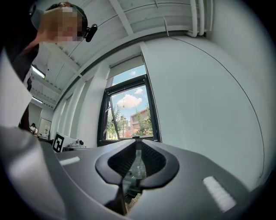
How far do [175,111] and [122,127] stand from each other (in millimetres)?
806

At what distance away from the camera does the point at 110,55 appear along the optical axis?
3.397 feet

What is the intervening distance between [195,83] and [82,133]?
3.443 ft

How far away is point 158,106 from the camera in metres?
0.35

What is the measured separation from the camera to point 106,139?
80.6 cm

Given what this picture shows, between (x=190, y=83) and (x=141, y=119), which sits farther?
(x=141, y=119)

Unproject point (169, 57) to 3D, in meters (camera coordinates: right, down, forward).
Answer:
(0.279, -0.485, 0.478)

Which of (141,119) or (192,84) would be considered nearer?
(192,84)

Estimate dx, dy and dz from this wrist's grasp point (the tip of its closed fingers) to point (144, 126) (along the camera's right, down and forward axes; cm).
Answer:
(7.2, 17.3, 73.3)

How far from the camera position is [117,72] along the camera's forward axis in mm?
1003

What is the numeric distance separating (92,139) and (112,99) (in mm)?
681

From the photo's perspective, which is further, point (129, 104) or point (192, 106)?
point (129, 104)

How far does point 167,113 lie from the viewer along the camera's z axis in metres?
0.32

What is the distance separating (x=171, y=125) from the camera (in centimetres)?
28.8

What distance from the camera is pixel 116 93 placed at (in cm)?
99.9

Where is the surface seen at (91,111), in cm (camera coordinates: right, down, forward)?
(-59.1, 2.9, 68.3)

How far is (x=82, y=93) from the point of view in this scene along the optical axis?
3.899 feet

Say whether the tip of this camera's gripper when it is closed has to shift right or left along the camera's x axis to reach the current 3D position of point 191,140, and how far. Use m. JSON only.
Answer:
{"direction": "right", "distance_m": 0.242}

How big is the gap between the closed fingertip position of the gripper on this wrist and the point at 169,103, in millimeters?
292

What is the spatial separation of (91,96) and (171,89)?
88.7 centimetres

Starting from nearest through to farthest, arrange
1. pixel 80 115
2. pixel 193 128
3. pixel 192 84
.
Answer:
1. pixel 193 128
2. pixel 192 84
3. pixel 80 115

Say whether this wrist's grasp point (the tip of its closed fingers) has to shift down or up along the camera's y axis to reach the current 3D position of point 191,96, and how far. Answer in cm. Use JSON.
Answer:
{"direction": "up", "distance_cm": 12.4}

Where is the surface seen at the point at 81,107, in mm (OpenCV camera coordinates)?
(-1103, -37, 981)

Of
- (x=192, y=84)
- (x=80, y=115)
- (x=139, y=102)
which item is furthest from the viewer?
(x=139, y=102)

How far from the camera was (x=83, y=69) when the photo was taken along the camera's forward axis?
1175 mm

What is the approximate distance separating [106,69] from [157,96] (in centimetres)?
124.5

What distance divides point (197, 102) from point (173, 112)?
152 millimetres
